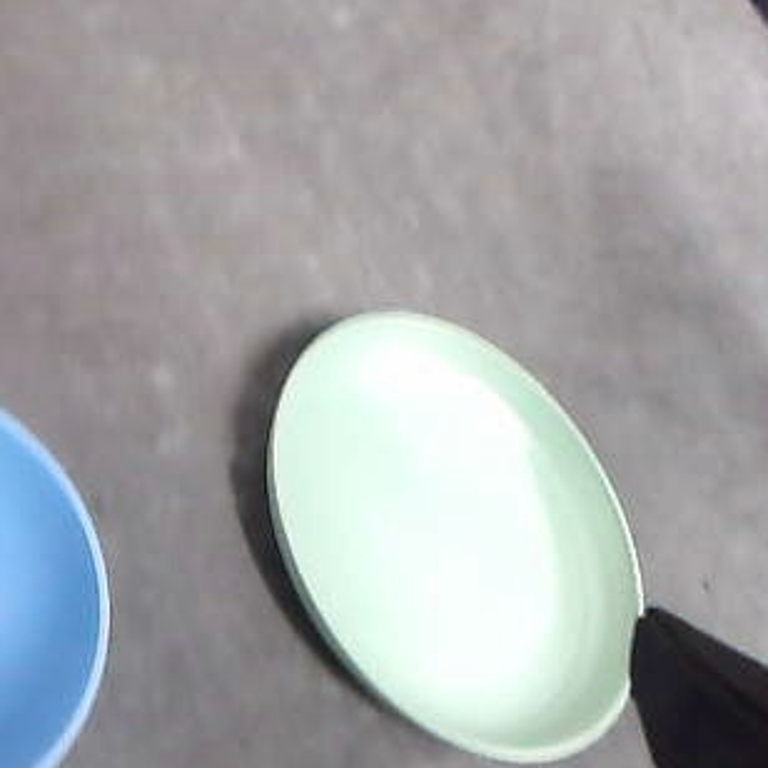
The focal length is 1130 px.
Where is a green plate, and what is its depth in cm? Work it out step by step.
Position in the image: (445, 509)
Endpoints: (335, 328), (575, 748)
Size in pixels = √((575 - 335)² + (748 - 328)²) = 484 px
Real size ≈ 19.9 cm
Depth = focal length × real size / size in pixels = 1130 × 19.9 / 484 = 46.5 cm
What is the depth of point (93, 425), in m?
0.435
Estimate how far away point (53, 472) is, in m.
0.359
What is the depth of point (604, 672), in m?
0.500
